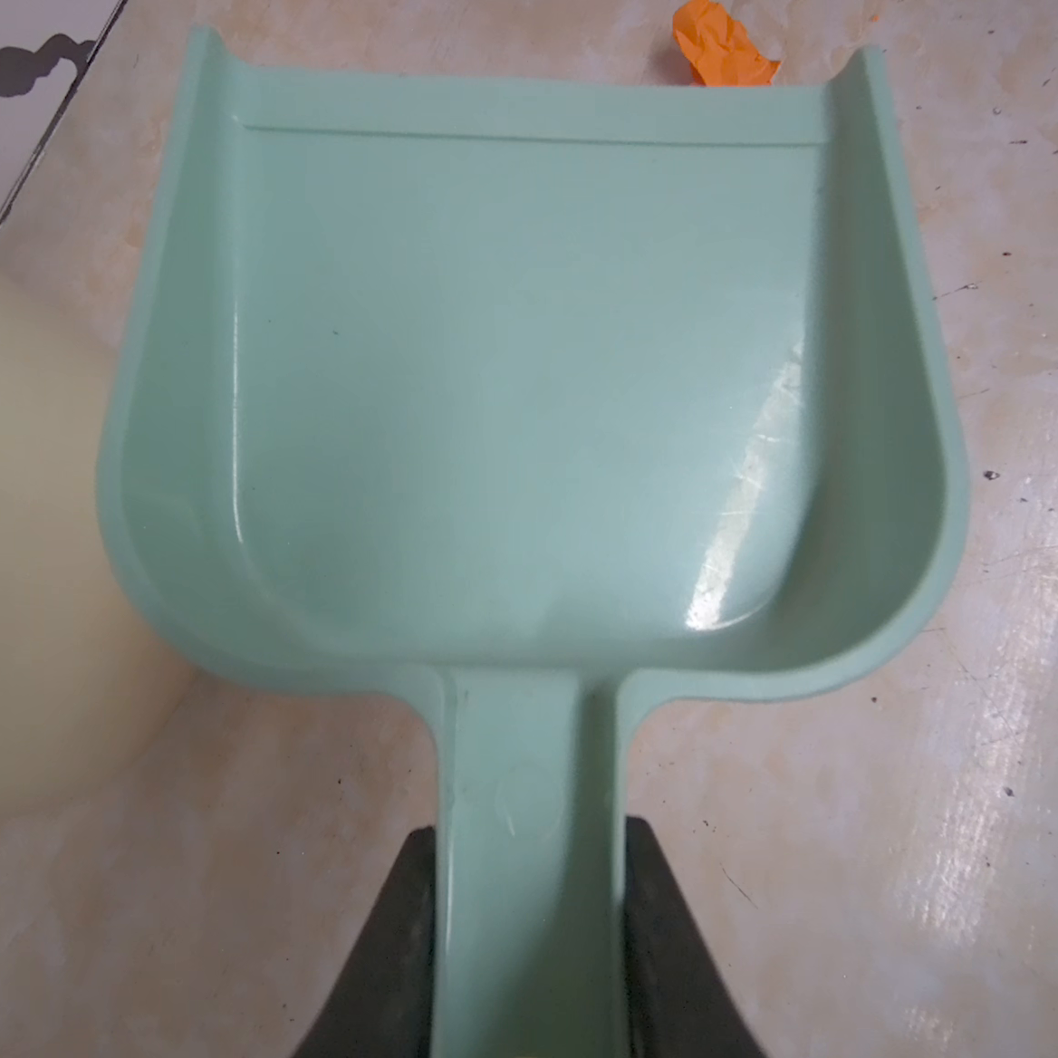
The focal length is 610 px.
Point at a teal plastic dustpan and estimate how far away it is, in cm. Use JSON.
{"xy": [535, 462], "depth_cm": 12.5}
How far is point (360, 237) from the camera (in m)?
0.13
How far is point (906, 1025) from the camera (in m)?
0.20
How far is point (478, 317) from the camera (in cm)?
12.9
